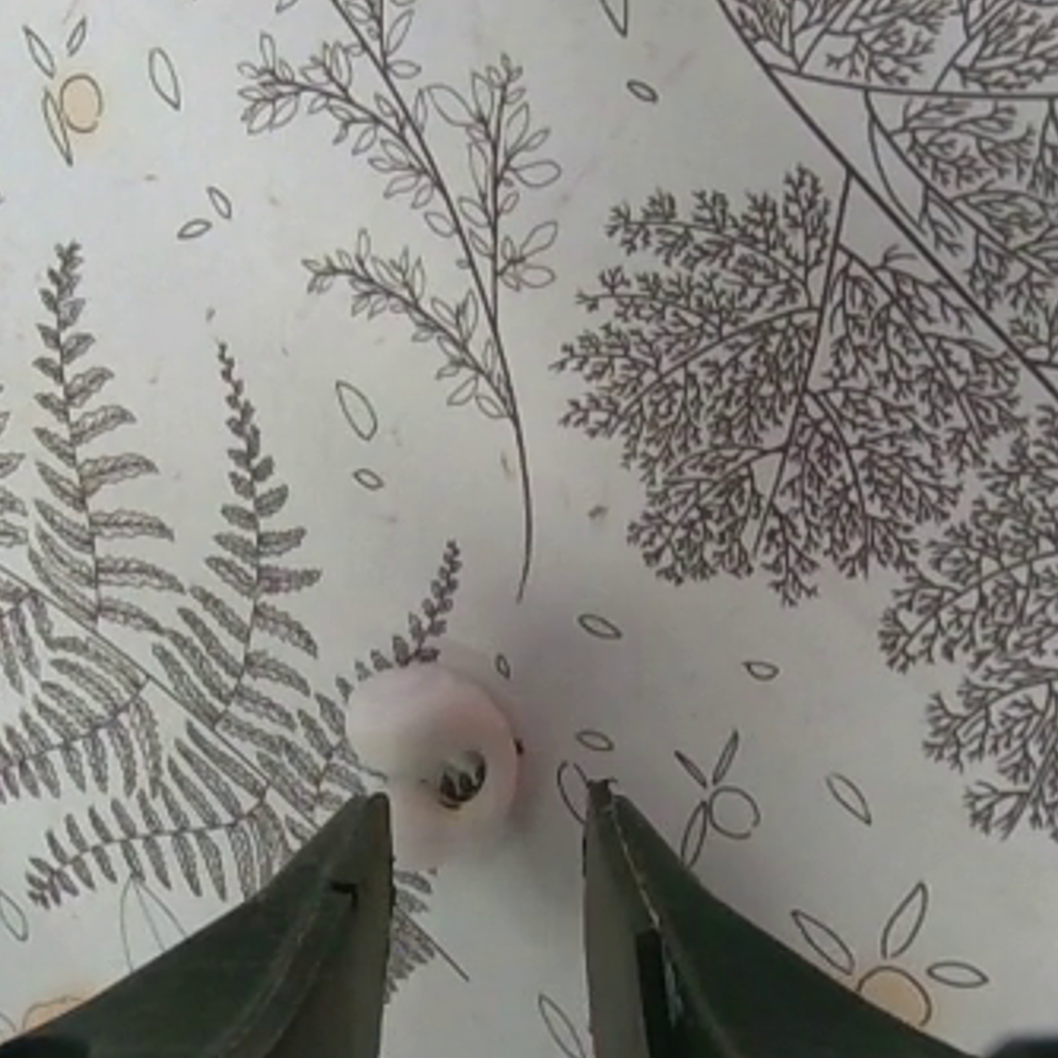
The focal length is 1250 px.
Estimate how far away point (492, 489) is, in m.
0.16
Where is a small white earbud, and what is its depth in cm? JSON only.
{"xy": [422, 726], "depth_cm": 17.1}
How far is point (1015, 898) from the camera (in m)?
0.15
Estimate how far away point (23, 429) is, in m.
0.19
